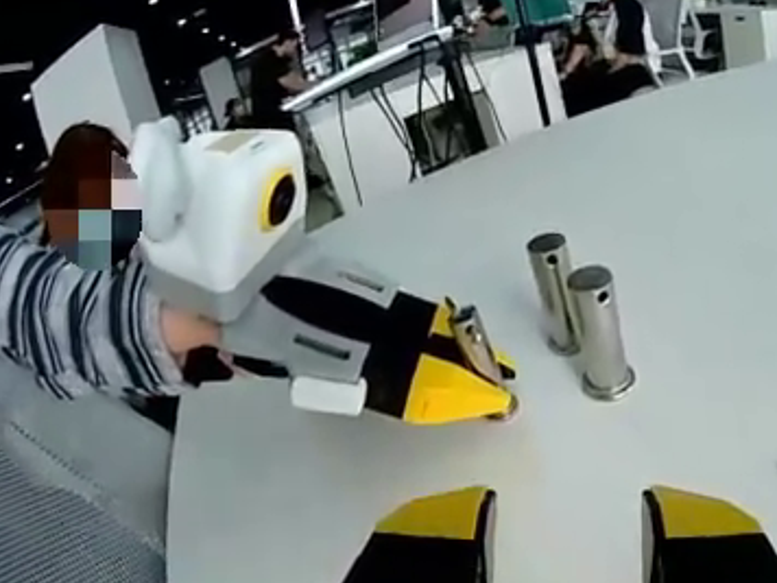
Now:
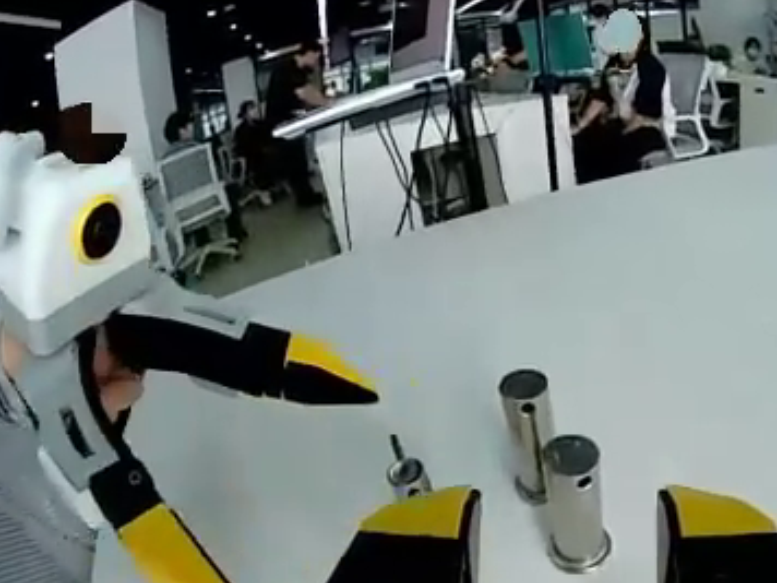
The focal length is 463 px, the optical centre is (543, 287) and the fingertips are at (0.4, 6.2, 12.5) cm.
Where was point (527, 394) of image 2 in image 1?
[549, 247]
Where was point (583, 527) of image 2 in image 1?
[608, 348]
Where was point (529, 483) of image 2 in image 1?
[561, 340]
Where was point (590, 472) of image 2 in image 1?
[606, 288]
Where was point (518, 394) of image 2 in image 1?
[543, 248]
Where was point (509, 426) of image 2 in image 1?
[540, 292]
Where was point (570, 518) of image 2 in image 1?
[596, 340]
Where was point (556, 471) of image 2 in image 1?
[578, 291]
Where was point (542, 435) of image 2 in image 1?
[564, 277]
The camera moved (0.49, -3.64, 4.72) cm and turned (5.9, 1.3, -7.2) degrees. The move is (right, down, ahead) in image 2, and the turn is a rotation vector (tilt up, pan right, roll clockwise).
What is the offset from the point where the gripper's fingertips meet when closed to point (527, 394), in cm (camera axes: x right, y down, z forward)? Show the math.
Match in image 1: (549, 247)
Lens distortion: small
Corrected for the turn = (549, 247) rotated by (-5.9, -1.3, 7.2) degrees = (540, 295)
Parallax in y = 295 - 394 = -99 px
Pixels from centre = 295 - 287 = 8 px
Depth = (focal length * move down - pixels from centre * move ahead) / parallax = (463 * (-3.64) - 8 * 4.72) / (-99) = (-1685.32 - 37.76) / (-99) = -1723.08 / (-99) = 17.4 cm
Right of the camera = (x - centre x) * depth / focal length = (527 - 543) * 17.4 / 463 = -0.6 cm
Down from the camera = (y - centre y) * depth / focal length = (394 - 287) * 17.4 / 463 = 4.0 cm
From the fingertips = (right, down, depth) - fingertips = (-0.6, 4.0, 17.4) - (0.4, 6.2, 12.5) = (-1.0, -2.2, 4.9) cm
Between the fingers? no
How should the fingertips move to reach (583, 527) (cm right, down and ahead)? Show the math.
Match in image 1: (608, 348)
Lens distortion: too large to triangulate
Depth ~ 15.3 cm
Right of the camera ~ 1.5 cm
Down from the camera ~ 8.8 cm
From the fingertips = (right, down, depth) - fingertips = (1.5, 8.8, 15.3) - (0.4, 6.2, 12.5) = (1.1, 2.6, 2.8) cm
Between the fingers? no
